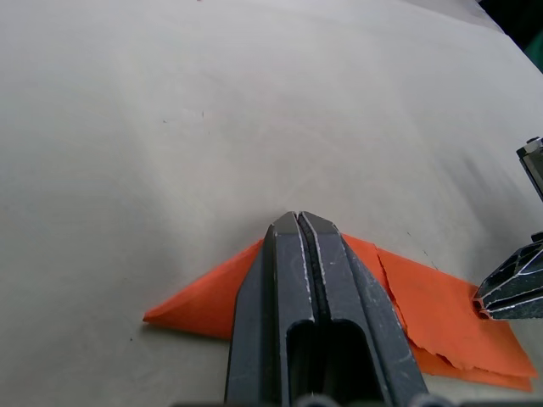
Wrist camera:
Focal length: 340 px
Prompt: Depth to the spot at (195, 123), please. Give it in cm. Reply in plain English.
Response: The spot at (195, 123) lies at roughly 11.6 centimeters from the camera.

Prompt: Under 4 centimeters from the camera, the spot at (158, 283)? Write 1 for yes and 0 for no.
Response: 0

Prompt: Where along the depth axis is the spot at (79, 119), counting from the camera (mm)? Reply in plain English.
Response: Along the camera's viewing axis, the spot at (79, 119) is 98 millimeters out.

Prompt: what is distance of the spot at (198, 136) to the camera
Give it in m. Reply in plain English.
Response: From the viewpoint of this photo, the spot at (198, 136) is 0.114 meters away.

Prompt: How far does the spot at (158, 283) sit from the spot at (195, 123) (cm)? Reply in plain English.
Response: The straight-line distance between the spot at (195, 123) and the spot at (158, 283) is 5.8 centimeters.

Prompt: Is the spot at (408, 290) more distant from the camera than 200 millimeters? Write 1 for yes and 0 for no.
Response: 0

